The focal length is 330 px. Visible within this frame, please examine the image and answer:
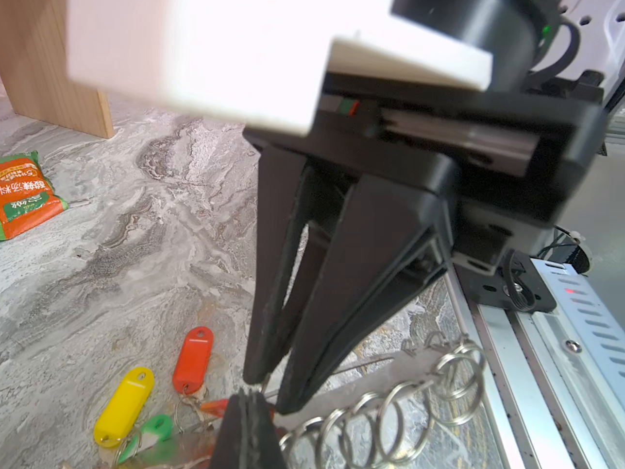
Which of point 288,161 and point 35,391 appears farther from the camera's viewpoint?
point 35,391

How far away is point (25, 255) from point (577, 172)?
14.61 inches

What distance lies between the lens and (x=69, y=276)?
255mm

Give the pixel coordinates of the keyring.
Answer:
(381, 421)

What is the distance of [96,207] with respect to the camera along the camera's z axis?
32.4 centimetres

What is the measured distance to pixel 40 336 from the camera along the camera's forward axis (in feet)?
0.70

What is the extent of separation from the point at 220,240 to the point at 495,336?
248 mm

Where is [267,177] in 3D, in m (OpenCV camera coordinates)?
(-0.016, -0.019, 0.113)

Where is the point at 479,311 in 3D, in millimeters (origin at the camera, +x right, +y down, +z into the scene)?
(138, 61, 317)

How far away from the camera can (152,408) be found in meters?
0.20

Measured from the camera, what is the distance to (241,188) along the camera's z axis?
0.40 m

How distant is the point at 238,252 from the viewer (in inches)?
12.40

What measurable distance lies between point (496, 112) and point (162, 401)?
0.738ft

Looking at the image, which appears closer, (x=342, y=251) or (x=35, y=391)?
(x=342, y=251)

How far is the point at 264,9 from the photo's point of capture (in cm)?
3.9

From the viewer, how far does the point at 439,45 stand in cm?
7.4

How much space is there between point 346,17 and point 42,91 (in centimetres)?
57.1

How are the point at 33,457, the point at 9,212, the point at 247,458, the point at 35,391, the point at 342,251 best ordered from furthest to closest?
1. the point at 9,212
2. the point at 35,391
3. the point at 33,457
4. the point at 342,251
5. the point at 247,458
